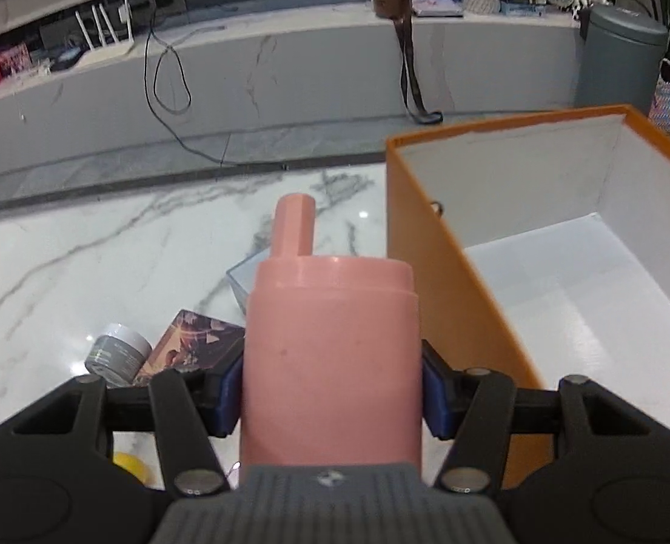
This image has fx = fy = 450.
The distance from the camera to point (314,292) comes out to 4 in.
The camera sees point (296,77) at a depth of 48 in.
In this image, the depth of point (272,197) is roughly 17 in.
The distance from the camera to point (43,25) comes out to 48 in.
From the lens, point (610,290) is about 12 in away.
The estimated depth of point (180,417) from the camera is 3 in.
